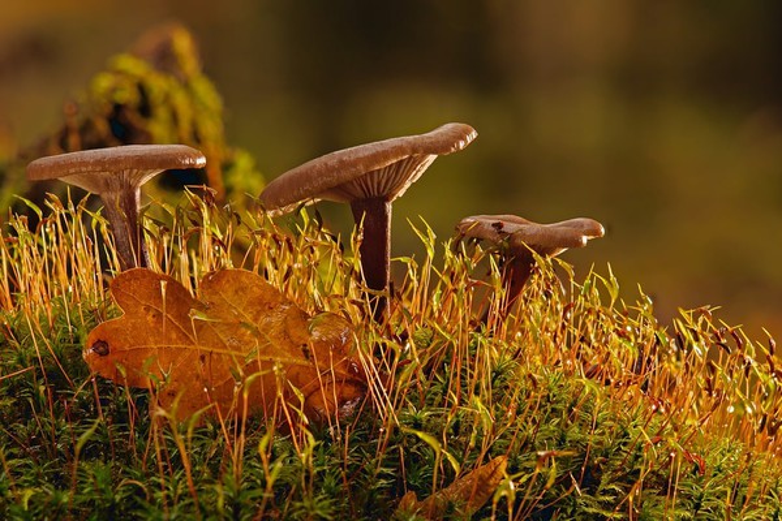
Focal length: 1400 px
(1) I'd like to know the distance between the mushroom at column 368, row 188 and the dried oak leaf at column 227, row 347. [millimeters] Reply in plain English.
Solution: Between the mushroom at column 368, row 188 and the dried oak leaf at column 227, row 347, the distance is 54 mm.
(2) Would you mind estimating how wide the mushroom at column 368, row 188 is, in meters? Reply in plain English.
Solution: To fit around the mushroom at column 368, row 188, the fingers should spread 0.049 m.
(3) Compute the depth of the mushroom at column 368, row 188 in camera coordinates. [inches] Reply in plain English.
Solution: The camera sees the mushroom at column 368, row 188 at a depth of 13.1 in.
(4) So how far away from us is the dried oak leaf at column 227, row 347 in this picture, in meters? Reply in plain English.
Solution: The camera sees the dried oak leaf at column 227, row 347 at a depth of 0.306 m.
